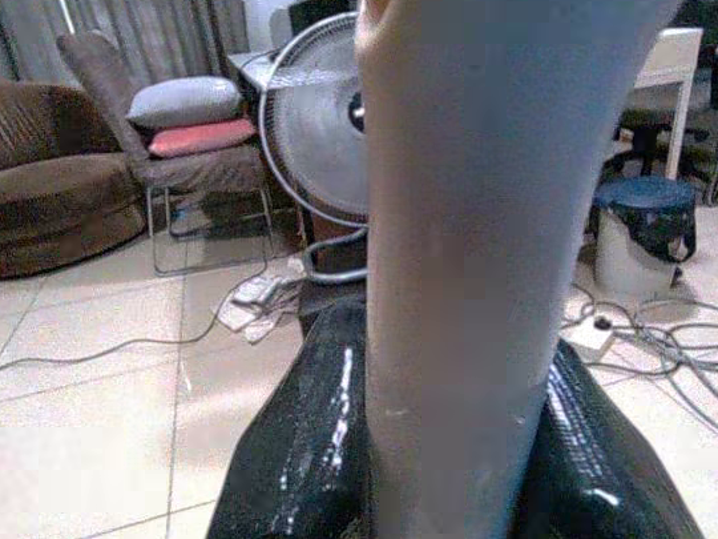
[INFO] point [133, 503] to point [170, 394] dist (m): 0.307
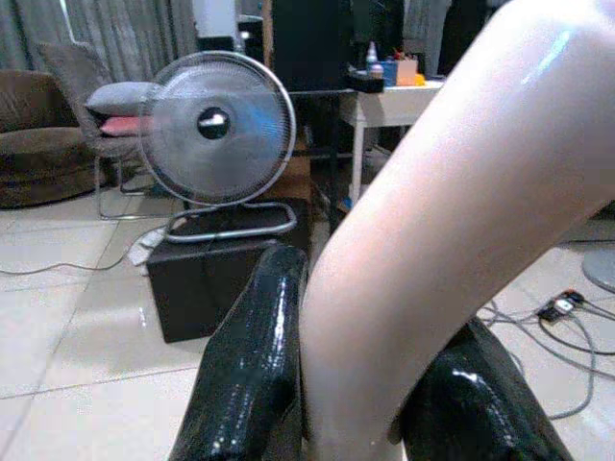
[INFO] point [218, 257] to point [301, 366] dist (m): 1.006
